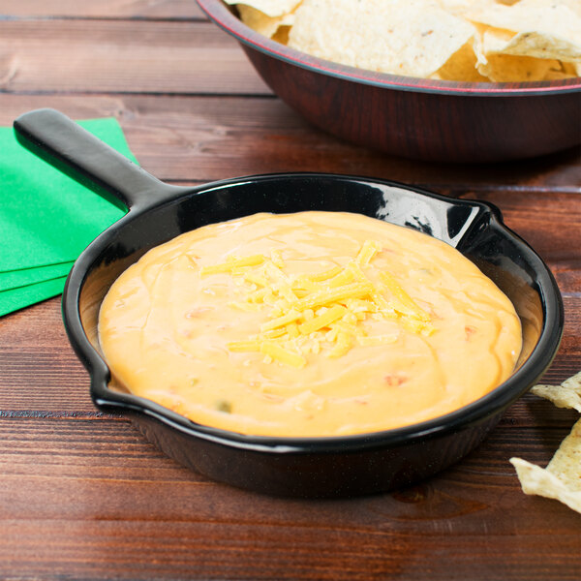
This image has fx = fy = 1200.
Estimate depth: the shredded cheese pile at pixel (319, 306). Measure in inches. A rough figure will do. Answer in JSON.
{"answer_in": 13}
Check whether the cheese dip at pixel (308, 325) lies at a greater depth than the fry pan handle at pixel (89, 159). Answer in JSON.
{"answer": false}
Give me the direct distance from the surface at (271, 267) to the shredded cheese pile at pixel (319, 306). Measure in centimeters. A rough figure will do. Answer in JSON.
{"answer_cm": 3}
